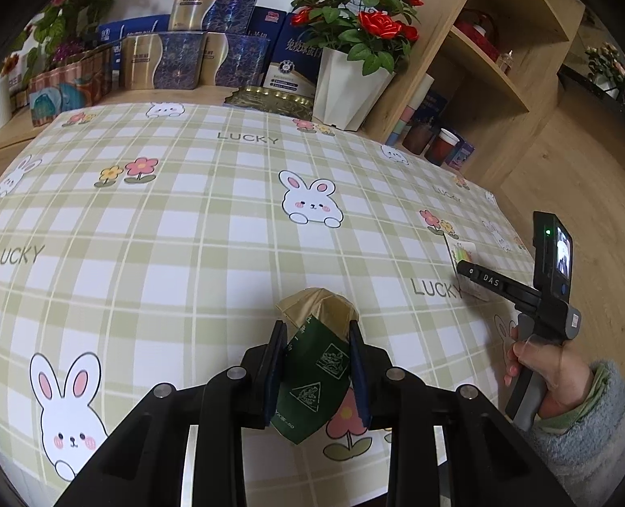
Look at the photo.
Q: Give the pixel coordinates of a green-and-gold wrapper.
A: (314, 382)
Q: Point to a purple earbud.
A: Purple earbud not found.
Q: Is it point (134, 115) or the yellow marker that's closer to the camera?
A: No yellow marker visible.
